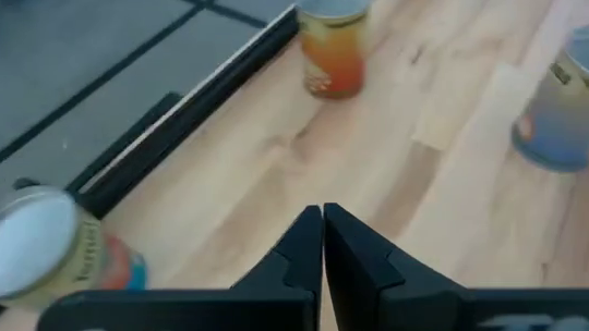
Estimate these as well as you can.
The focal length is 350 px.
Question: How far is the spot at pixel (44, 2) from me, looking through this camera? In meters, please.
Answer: roughly 2.230 m

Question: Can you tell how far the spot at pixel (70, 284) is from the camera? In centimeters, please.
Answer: roughly 20.8 cm

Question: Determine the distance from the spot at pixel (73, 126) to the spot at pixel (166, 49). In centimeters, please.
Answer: roughly 60.5 cm

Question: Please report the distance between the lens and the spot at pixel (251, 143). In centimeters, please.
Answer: roughly 34.9 cm

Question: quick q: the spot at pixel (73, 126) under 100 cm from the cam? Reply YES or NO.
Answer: NO

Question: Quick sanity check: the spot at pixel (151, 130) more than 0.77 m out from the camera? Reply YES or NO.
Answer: NO

